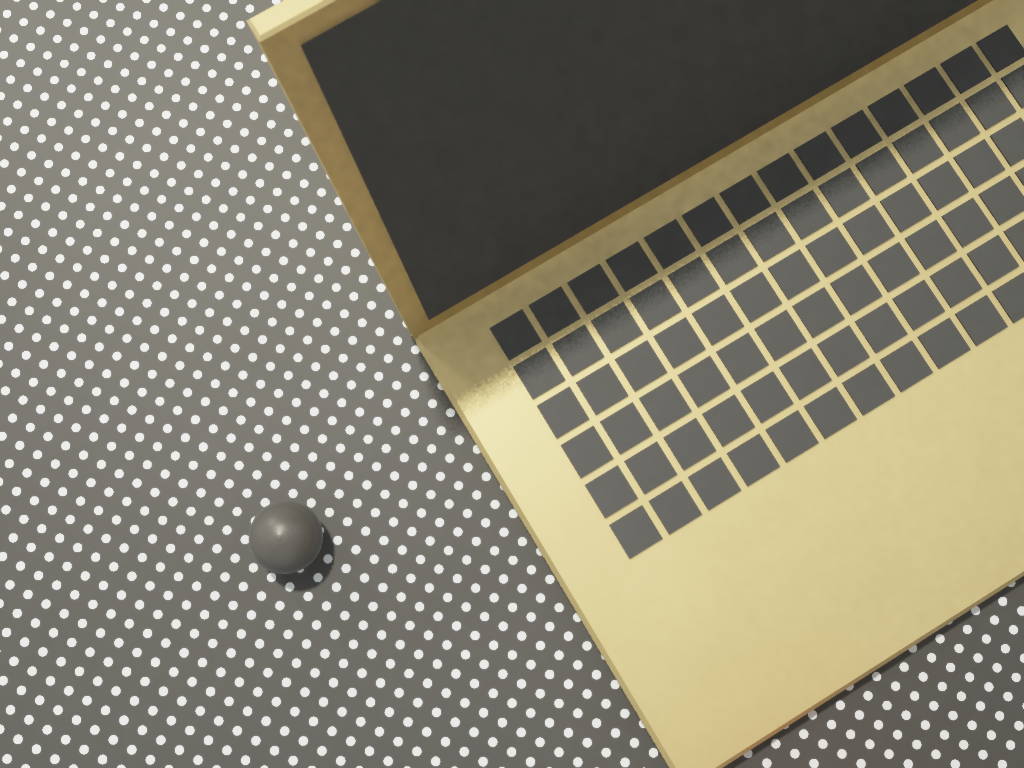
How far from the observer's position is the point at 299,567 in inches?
17.15

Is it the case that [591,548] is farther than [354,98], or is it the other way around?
[591,548]

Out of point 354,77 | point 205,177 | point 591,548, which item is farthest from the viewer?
point 205,177

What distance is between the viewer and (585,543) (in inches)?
17.56

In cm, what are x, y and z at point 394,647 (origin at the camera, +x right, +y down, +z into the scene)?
(-4.8, 10.8, 45.1)

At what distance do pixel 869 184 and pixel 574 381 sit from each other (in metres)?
0.152

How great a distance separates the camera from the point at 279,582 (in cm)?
45.4

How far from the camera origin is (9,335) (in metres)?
0.468

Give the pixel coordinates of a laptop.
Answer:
(707, 310)

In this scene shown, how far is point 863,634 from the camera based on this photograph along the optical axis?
442mm

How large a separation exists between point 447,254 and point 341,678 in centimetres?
17.9

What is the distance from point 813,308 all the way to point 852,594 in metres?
0.119

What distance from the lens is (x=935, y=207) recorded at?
467 mm

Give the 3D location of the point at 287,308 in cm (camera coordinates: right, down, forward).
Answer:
(-9.6, -3.2, 47.1)

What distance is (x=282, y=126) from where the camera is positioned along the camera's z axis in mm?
482

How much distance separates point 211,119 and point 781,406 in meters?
0.276

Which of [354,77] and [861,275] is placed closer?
[354,77]

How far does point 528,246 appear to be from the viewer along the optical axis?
442mm
